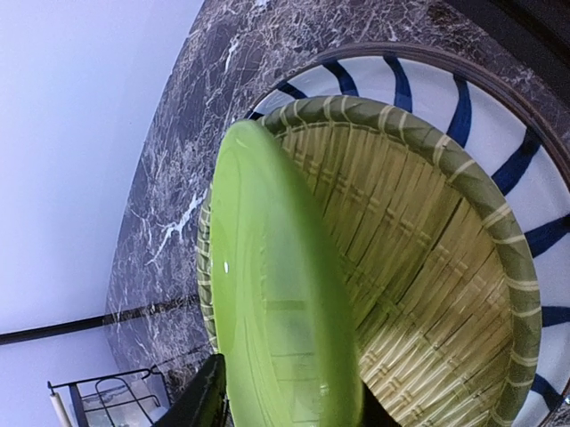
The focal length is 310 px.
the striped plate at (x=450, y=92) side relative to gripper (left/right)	right
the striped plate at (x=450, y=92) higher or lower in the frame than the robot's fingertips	higher
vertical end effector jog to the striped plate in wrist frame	up by 8.7 cm
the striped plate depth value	8.3 cm
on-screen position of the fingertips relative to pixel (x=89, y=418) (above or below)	above
